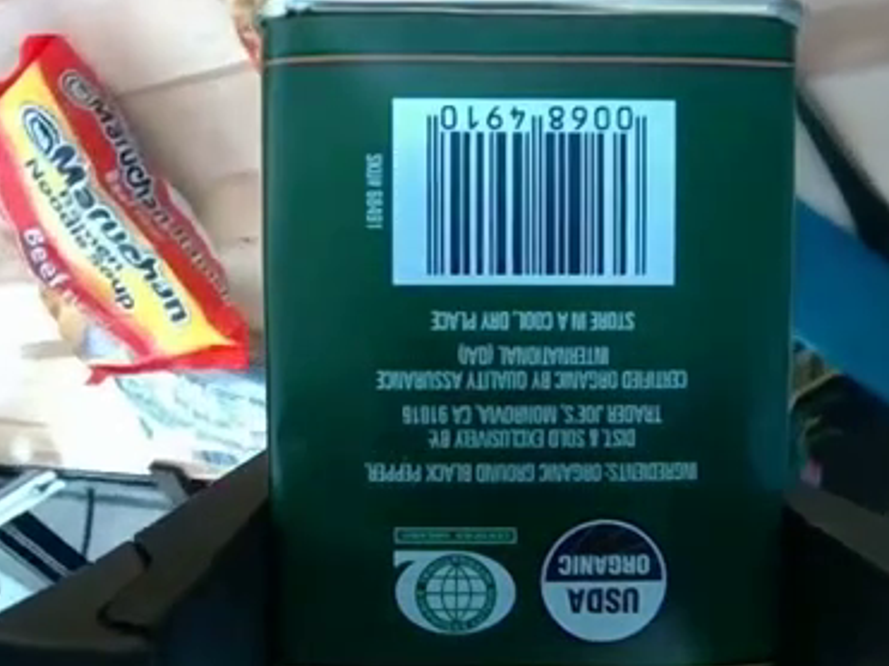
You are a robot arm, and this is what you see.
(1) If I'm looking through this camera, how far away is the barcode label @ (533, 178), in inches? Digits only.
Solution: 3.1
